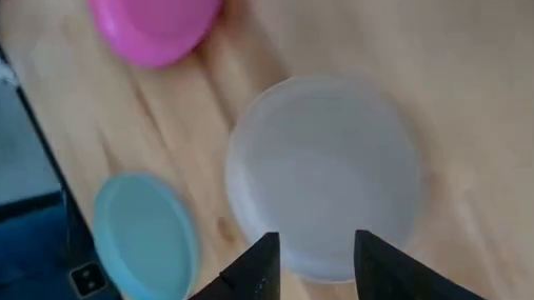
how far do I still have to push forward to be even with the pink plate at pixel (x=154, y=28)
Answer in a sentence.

The fingertips would come level with the pink plate at pixel (x=154, y=28) after a forward move of 30.7 cm.

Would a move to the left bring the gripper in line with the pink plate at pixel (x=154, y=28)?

yes

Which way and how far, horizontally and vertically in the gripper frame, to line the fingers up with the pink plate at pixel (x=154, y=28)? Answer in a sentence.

To line the gripper up with the pink plate at pixel (x=154, y=28) in its own frame, it should move 15.3 cm left and 8.8 cm up.

